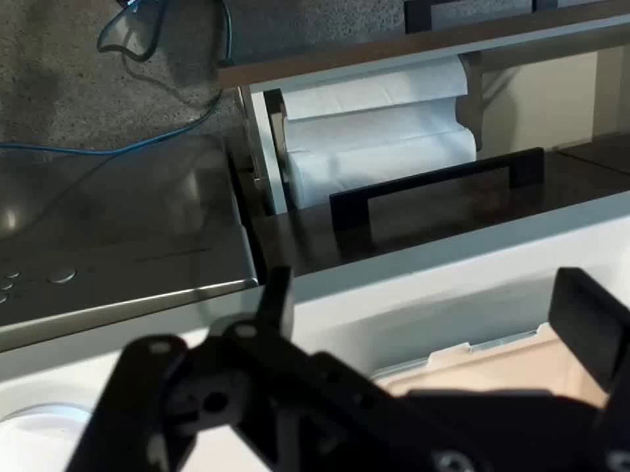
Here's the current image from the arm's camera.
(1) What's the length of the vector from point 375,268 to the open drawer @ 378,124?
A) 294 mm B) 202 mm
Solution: A
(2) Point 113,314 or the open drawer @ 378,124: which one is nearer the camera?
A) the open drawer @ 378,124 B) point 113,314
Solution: B
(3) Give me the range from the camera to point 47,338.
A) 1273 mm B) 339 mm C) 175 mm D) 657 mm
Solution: B
